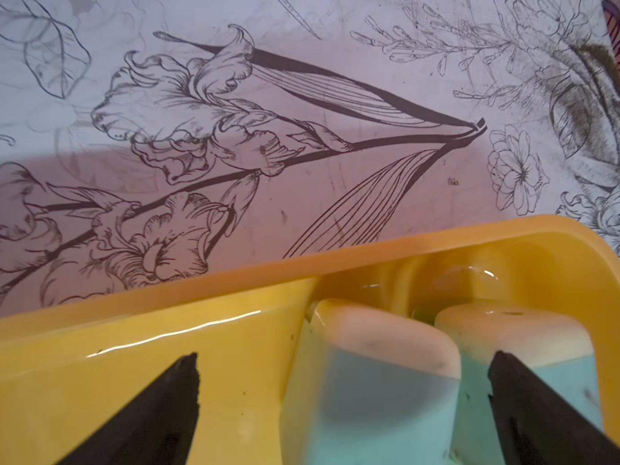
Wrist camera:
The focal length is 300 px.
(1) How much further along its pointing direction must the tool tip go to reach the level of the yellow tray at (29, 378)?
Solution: Still 2.8cm.
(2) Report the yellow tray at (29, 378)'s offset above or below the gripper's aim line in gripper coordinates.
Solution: Go 4.4cm down.
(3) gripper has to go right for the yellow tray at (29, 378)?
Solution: No
